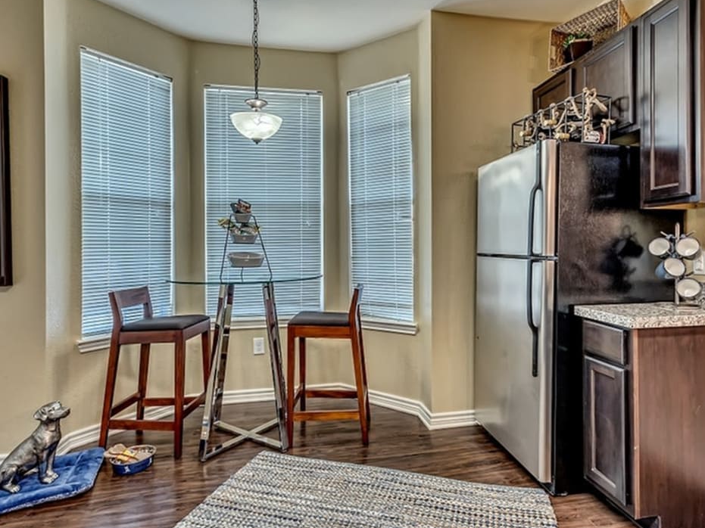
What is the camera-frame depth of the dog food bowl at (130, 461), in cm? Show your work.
Edge pixels: (104, 456), (154, 457)
True size parallel to the image plane ≈ 26.1 cm
Size in the image = √((154 − 104)² + (457 − 456)²) = 50 px
Focal length ≈ 470 px
Distance = focal length × true size / size in the image = 470 × 26.1 / 50 = 245.3 cm
